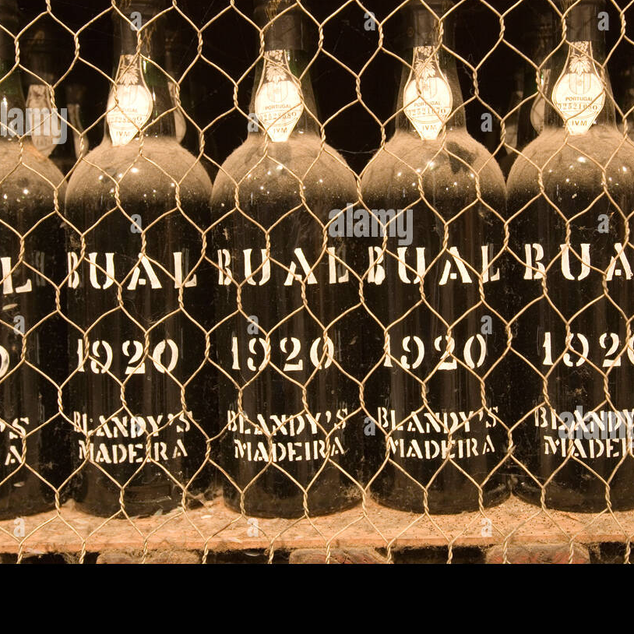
Question: Depth to the white oval neck label at <427, 94>, please.
1: 55.2 cm 2: 231.1 cm 3: 113.0 cm
Answer: 1

Question: Depth to the spot at <143, 212>, please.
1: 53.4 cm 2: 29.0 cm
Answer: 1

Question: Depth to the spot at <428, 441>, please.
1: 102.1 cm 2: 200.1 cm 3: 26.6 cm 4: 52.1 cm
Answer: 4

